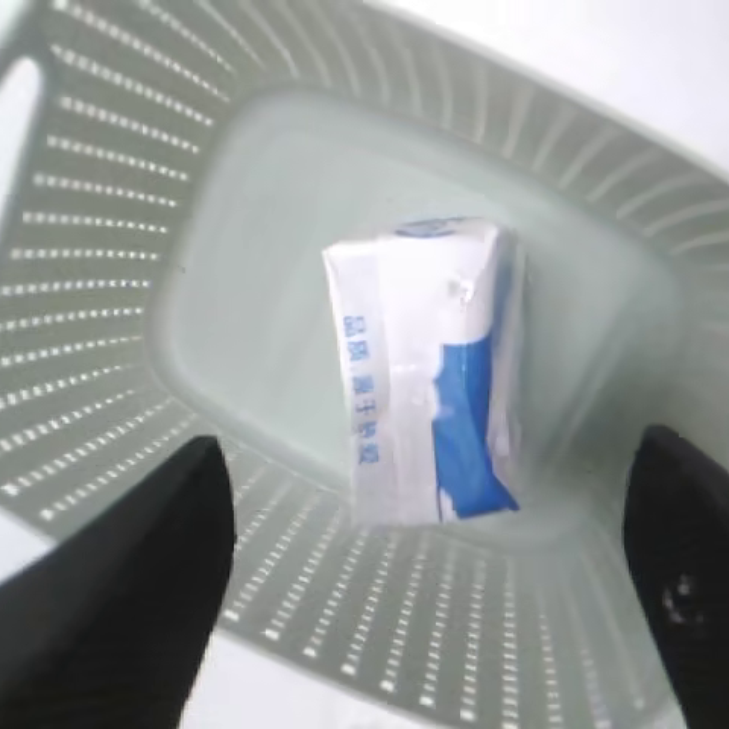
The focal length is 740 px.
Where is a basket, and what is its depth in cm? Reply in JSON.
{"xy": [190, 145], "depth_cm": 25.6}
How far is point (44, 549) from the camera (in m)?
0.305
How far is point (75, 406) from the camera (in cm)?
24.5
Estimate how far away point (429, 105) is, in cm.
24.2
